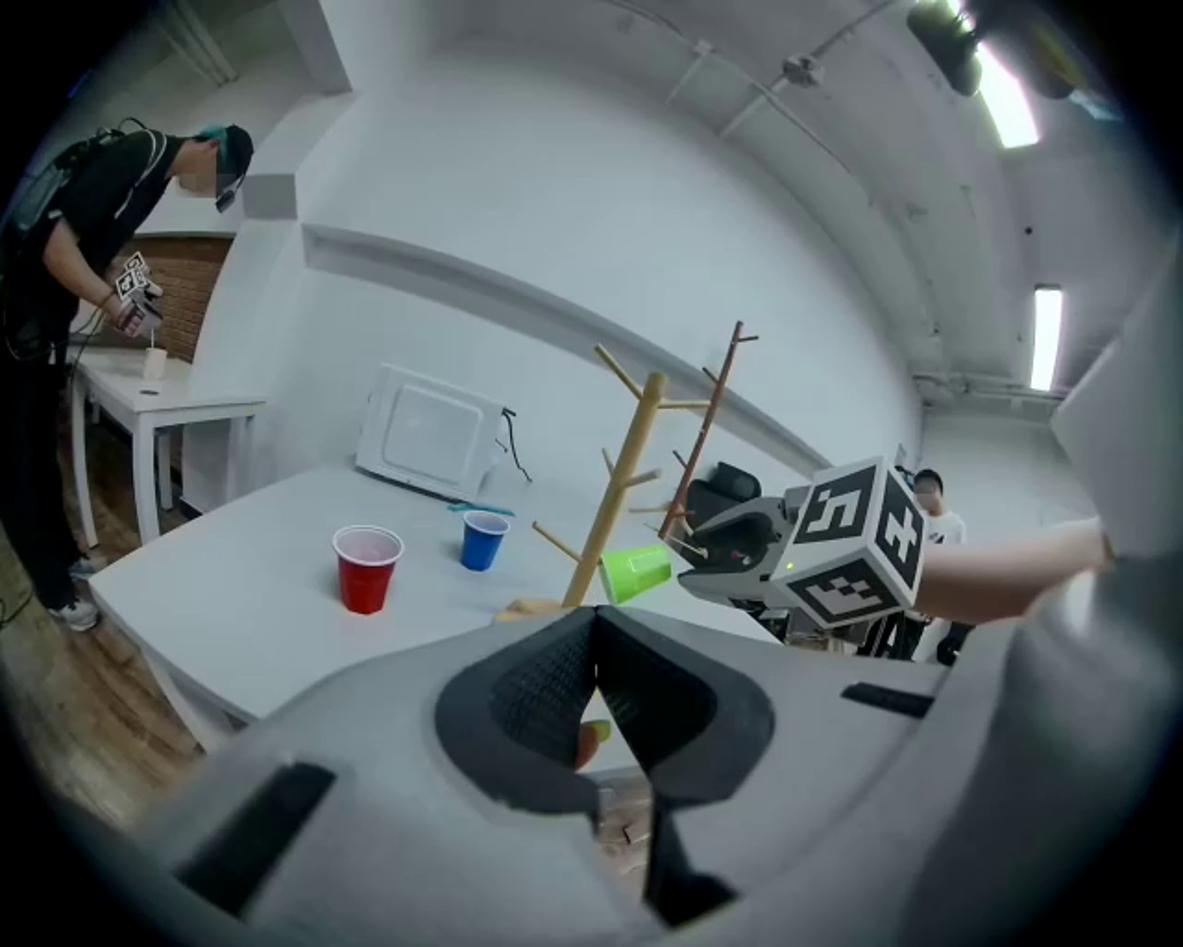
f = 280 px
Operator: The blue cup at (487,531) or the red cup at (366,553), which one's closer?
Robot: The red cup
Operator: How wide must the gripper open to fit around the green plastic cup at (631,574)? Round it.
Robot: 5 centimetres
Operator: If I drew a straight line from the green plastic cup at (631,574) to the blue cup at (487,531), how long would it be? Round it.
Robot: 22 centimetres
